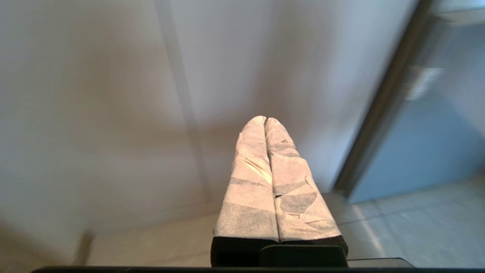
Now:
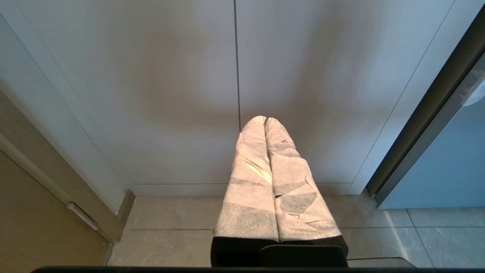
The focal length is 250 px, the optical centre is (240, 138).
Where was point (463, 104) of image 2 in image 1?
[408, 99]
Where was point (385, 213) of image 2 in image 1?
[353, 206]
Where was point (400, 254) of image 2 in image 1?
[373, 245]
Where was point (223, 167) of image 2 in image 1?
[188, 189]
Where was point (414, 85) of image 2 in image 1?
[362, 85]
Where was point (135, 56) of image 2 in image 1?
[64, 88]
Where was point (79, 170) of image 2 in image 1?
[15, 223]
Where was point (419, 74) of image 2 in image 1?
[365, 74]
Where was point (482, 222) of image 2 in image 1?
[437, 199]
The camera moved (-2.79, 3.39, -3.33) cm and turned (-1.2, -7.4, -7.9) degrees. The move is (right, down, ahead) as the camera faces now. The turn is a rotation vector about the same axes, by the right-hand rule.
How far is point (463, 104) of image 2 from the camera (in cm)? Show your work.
Match in image 1: (408, 99)
Lens distortion: too large to triangulate
Estimated depth ≈ 60.8 cm
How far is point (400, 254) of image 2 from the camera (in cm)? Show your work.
Match in image 1: (373, 245)
Lens distortion: small
Without the rotation = (373, 245) rotated by (1.2, 7.4, 7.9) degrees = (399, 268)
Parallax in y = 268 - 254 = 14 px
Pixels from centre = 268 - 138 = 130 px
Depth = (focal length · move down - pixels from centre · move ahead) / parallax = (250 · 3.39 - 130 · (-3.33)) / 14 = (847.5 - (-432.9)) / 14 = 1280.4 / 14 = 91.5 cm
